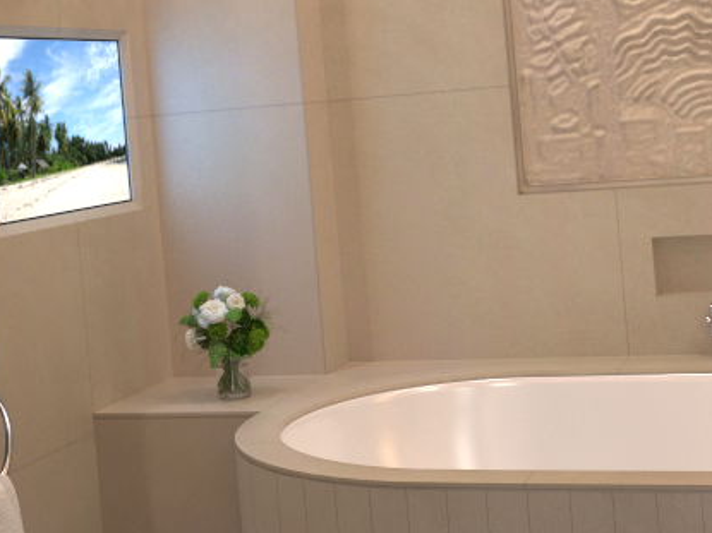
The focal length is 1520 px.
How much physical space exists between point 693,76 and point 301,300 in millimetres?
976

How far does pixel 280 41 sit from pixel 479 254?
64cm

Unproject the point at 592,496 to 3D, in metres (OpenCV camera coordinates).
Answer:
(0.35, 0.34, 2.29)

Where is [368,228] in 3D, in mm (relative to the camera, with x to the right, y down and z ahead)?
(27, -87, 3464)

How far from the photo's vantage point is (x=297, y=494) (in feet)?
8.24

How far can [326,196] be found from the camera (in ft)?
11.2

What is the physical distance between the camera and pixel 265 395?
319 cm

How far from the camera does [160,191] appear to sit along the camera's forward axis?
345 centimetres

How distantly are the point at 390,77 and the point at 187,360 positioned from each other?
790 mm

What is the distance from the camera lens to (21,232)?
2.90m

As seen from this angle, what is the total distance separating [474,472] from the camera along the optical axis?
241 centimetres

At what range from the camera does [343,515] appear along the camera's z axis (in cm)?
245

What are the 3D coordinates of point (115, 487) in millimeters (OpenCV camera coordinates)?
(-492, 450, 3145)

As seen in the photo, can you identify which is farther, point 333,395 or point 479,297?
point 479,297

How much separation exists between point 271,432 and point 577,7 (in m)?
1.17

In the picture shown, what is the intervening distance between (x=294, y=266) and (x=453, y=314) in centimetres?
37

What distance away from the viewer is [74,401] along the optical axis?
121 inches

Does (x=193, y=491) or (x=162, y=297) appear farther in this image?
(x=162, y=297)

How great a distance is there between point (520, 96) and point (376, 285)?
539 millimetres

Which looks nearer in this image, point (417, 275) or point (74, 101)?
point (74, 101)

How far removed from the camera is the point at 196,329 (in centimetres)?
315
